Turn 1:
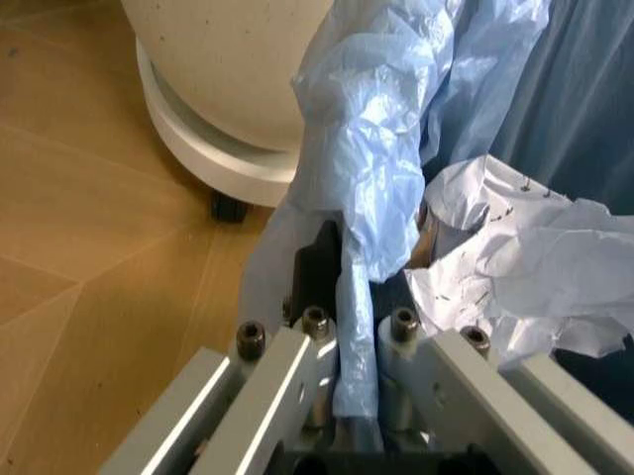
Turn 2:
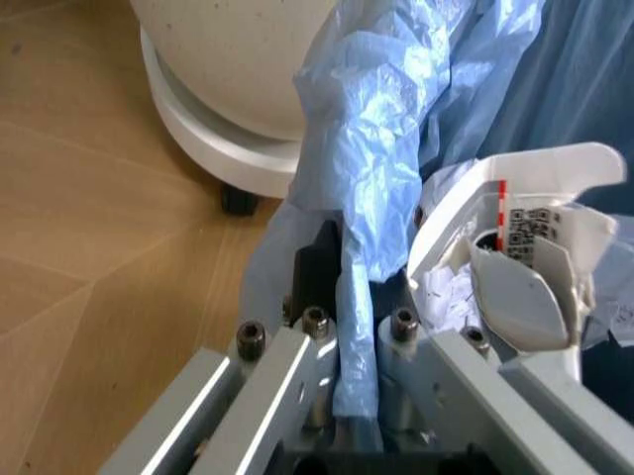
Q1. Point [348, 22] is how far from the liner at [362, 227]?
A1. 0.070 m.

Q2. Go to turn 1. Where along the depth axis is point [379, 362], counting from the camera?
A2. 0.096 m.

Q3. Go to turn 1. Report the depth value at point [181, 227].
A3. 0.461 m.

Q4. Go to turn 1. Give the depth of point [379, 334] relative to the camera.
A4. 0.096 m.

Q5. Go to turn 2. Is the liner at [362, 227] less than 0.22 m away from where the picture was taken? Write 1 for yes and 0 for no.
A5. 1

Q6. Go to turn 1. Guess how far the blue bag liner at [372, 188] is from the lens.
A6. 0.108 m.

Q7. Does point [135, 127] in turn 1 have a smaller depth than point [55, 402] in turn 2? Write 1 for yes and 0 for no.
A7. 0

